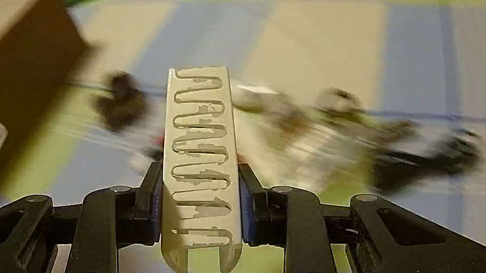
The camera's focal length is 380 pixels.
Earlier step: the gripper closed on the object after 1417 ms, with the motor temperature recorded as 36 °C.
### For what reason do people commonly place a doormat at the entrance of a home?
People commonly use a doormat so that dirt and moisture may be wiped from shoes before entering.

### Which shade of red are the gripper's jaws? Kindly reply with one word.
Black

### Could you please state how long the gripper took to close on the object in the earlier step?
It took 1417 ms.

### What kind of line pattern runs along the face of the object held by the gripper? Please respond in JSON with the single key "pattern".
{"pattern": "serpentine"}

### Measure the width of the object located at (119, 105) from the image. Answer in centimetres. Just the number.
5.1

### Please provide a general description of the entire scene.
A dark gripper holds a long, pale object with a winding groove along its face. Behind it, several blurred items, some dark and some shiny, lie on a cloth with blue, cream and yellowish areas. A brown object is partly visible at the upper left.

